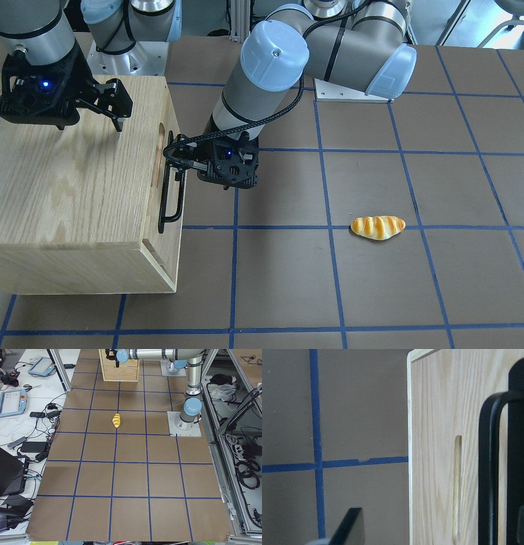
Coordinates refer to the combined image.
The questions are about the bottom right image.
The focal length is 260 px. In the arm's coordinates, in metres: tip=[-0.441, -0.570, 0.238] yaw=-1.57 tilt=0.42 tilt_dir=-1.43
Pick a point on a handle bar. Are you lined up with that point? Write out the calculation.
Handle bar: at (489, 487)
Going straight down, the gripper lands at: (368, 458)
Error right in the image ≈ 0.025 m
Error up in the image ≈ 0.018 m, ignoring height (the point only appears below the landing spot because of the viewpoint)
Image right, in the arm's axes = (cos(yaw), sin(yaw)) = (cos(-1.57), sin(-1.57)) = (0.001, -1.000)
Image up, in the arm's axes = (-sin(yaw), cos(yaw)) = (1.000, 0.001)
Move = error right × image right + error up × image up = 0.025 × (0.001, -1.000) + 0.018 × (1.000, 0.001) = (0.018, -0.025) m
New position = tip + move = (-0.441, -0.570) + (0.018, -0.025) = (-0.423, -0.595) m
Distance to move = √(0.018² + (-0.025)²) = 0.031 m
Lined up (within 0.02 m)? 0.031 ≥ 0.02, so no
